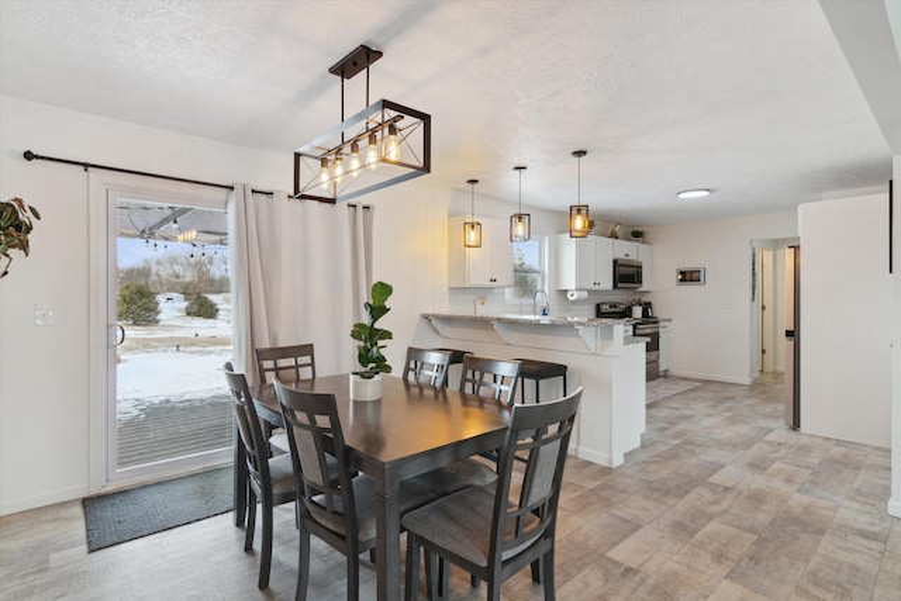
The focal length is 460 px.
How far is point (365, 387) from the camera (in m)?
2.416
